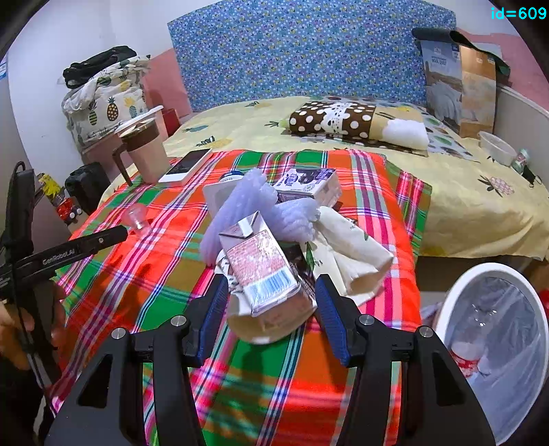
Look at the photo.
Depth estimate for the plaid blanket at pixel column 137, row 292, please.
20.7 centimeters.

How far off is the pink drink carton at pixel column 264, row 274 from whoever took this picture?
12.8 centimeters.

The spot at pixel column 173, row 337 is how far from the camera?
6.3 centimeters.

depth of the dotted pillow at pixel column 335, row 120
58.2 centimeters.

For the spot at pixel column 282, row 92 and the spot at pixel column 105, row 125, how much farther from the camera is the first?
40.1 centimeters.

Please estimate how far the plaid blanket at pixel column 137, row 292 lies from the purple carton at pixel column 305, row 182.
23.4 centimeters.

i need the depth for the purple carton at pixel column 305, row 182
22.8 centimeters.

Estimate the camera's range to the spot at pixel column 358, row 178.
28.7 centimeters.

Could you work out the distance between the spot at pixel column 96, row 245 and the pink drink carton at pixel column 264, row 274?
16.9 centimeters.

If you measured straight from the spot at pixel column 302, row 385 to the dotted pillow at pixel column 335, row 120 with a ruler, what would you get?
67.4 centimeters.

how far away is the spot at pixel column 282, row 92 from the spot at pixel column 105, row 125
105.2 centimeters.

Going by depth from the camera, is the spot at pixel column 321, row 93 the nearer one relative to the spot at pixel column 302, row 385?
Nope.

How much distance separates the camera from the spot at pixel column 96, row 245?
15.5 centimeters.

